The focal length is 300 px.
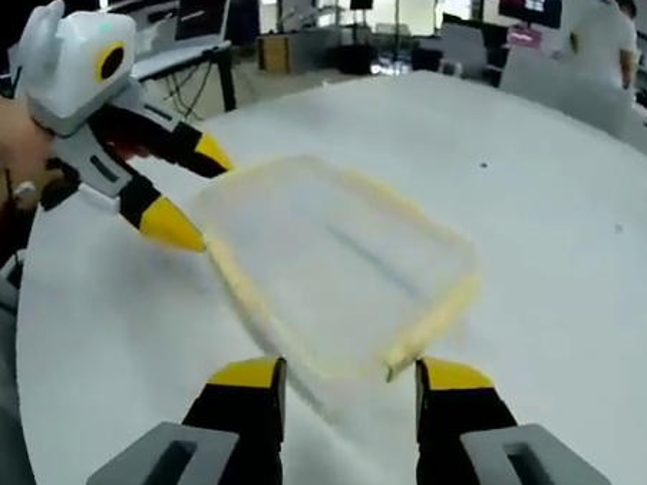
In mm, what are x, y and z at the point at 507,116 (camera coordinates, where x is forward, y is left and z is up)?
(533, -396, 271)

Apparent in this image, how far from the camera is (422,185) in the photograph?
12.79 inches

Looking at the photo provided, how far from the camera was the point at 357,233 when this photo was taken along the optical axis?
0.869 ft

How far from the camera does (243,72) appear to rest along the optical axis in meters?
4.580

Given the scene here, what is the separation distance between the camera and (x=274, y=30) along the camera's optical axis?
4.490 m

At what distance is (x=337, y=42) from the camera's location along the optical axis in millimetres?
4334

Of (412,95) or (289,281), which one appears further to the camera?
(412,95)

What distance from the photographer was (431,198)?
0.305 metres

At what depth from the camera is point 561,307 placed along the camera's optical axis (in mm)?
186

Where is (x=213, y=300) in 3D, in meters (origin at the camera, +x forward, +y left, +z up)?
(0.221, 0.085, -0.045)

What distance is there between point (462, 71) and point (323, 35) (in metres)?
3.190

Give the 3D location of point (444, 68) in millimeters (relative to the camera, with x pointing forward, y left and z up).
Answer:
(1948, -920, 1352)

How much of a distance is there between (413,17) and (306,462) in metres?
5.572

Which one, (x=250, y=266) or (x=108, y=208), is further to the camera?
(x=250, y=266)

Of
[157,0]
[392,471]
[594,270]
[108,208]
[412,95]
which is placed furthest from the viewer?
[157,0]

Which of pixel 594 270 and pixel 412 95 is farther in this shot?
pixel 412 95

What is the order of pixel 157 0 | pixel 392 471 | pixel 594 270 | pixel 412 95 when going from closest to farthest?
pixel 392 471
pixel 594 270
pixel 412 95
pixel 157 0

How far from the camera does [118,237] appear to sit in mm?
286

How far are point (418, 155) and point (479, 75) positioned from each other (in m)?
2.351

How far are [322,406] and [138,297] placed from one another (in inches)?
6.91

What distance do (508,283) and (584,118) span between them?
2.729 feet

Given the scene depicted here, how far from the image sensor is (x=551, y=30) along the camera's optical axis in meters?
1.813

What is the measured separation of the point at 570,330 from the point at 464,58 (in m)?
2.589
